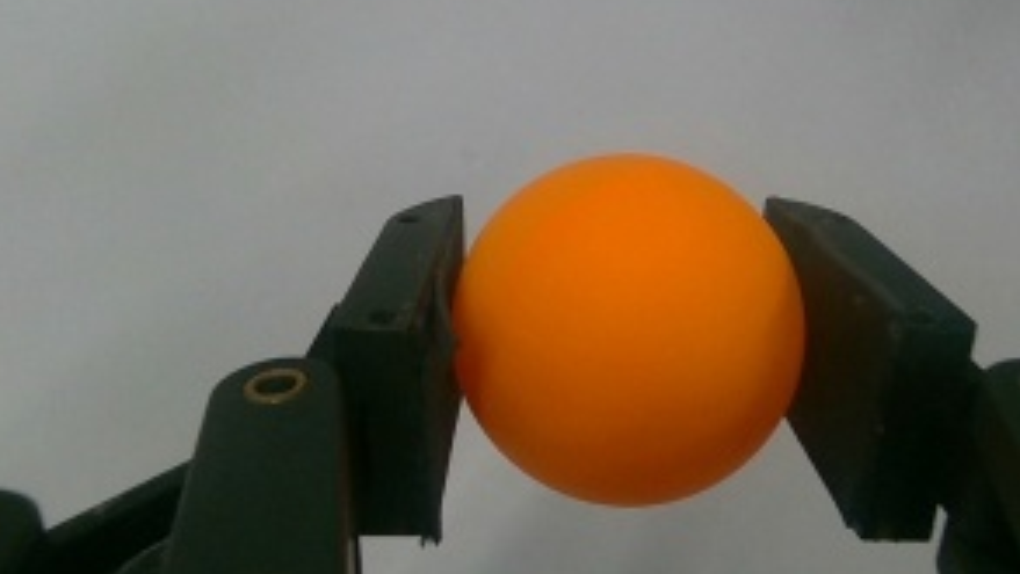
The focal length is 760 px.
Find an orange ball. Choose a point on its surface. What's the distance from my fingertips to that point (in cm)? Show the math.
Where the fingertips would meet: pixel (603, 264), depth ≈ 11.2 cm
Orange ball: pixel (624, 293), depth ≈ 8.1 cm
Ahead = object depth − fingertip depth = 8.1 − 11.2 = -3.1 cm
Right of the fingertips ≈ 0.0 cm
Down from the fingertips ≈ 0.3 cm
Total distance = √(ahead² + right² + down²) = √((-3.1)² + 0.0² + 0.3²) = 3.1 cm
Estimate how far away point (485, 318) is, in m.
0.087
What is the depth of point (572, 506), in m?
0.179
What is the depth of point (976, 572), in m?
0.070
